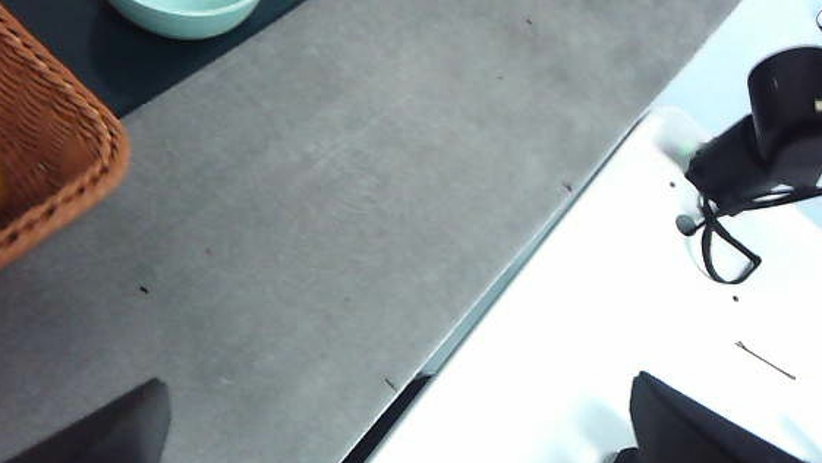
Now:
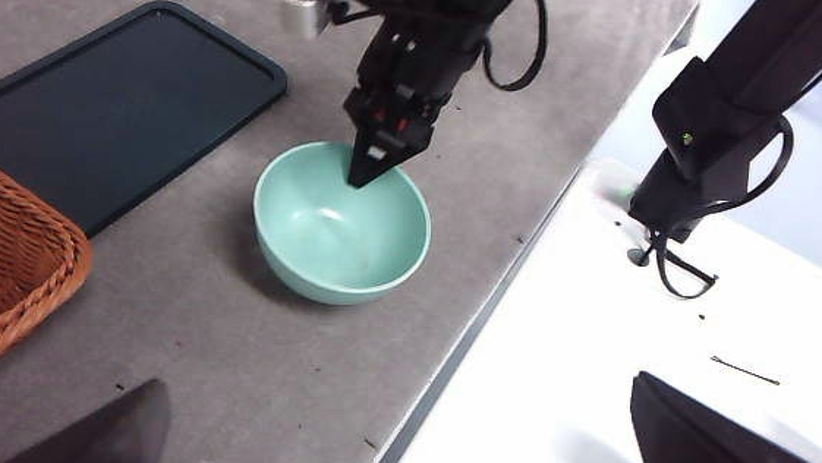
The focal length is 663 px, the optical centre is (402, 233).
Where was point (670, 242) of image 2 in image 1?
[723, 216]
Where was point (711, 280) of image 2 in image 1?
[756, 260]
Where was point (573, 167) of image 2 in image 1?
[638, 112]
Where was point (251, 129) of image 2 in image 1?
[303, 13]
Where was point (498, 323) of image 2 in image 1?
[534, 276]
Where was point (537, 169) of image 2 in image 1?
[600, 108]
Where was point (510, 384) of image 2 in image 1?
[536, 342]
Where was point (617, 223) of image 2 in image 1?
[671, 184]
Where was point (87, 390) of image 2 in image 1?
[110, 289]
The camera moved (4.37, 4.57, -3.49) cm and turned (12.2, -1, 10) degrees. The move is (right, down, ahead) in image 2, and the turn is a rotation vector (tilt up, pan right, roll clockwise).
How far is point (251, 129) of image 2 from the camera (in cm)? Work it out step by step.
Same point in image 1: (303, 13)
Lens distortion: small
Corrected for the turn = (303, 13) rotated by (-12.2, 1, -10) degrees = (296, 179)
Disparity in y = 179 − 129 = 50 px
Pixels from centre = 179 − 233 = -54 px
Depth = (focal length × move down − pixels from centre × move ahead) ÷ disparity = (663 × 4.57 − (-54) × (-3.49)) ÷ 50 = (3029.91 − 188.46) ÷ 50 = 2841.45 ÷ 50 = 56.8 cm
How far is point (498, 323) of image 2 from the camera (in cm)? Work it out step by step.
Same point in image 1: (534, 276)
Lens distortion: small
Corrected for the turn = (534, 276) rotated by (-12.2, 1, -10) degrees = (569, 396)
Disparity in y = 396 − 323 = 73 px
Pixels from centre = 396 − 233 = 163 px
Depth = (focal length × move down − pixels from centre × move ahead) ÷ disparity = (663 × 4.57 − 163 × (-3.49)) ÷ 73 = (3029.91 − (-568.87)) ÷ 73 = 3598.78 ÷ 73 = 49.3 cm
